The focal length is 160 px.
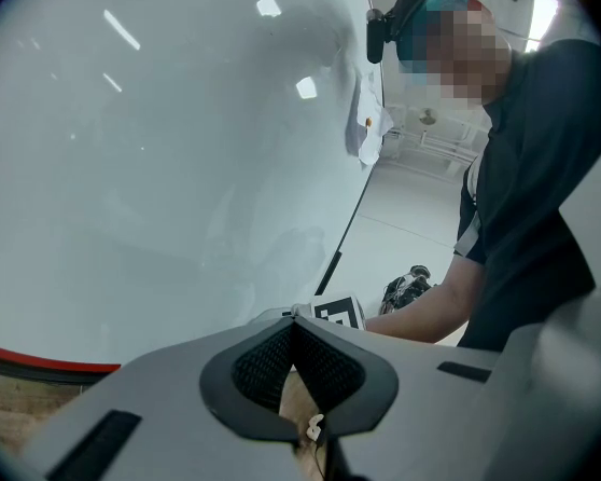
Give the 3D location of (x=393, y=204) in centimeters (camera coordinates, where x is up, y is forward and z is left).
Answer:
(49.7, 208.4, -130.8)

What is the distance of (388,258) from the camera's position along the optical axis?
6.098ft

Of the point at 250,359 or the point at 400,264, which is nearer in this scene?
the point at 250,359

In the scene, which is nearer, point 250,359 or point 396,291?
point 250,359

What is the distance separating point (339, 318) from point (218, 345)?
0.514 feet

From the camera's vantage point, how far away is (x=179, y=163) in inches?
4.99

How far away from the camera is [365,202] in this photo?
222.2 centimetres

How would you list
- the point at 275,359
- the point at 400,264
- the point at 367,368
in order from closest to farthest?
the point at 367,368 → the point at 275,359 → the point at 400,264

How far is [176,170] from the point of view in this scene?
12.7 cm

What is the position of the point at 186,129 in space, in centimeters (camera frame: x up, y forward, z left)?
(10.9, 11.8, 11.0)

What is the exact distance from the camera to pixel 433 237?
1767mm

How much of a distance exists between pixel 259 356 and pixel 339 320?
0.141 meters

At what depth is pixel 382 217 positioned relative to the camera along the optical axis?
206.8 centimetres

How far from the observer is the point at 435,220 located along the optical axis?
1.826m

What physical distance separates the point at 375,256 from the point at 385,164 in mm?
1543

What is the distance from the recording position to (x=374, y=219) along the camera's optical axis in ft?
6.870

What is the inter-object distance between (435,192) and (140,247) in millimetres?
2894

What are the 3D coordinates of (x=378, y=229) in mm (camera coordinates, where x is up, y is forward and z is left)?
(144, 2026, -1026)

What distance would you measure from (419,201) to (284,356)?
2613 millimetres

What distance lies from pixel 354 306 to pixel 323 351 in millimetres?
131

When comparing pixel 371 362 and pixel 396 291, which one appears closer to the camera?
pixel 371 362

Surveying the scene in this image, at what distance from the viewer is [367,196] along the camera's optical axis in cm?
224.1

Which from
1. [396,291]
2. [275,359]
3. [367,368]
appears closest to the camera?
[367,368]
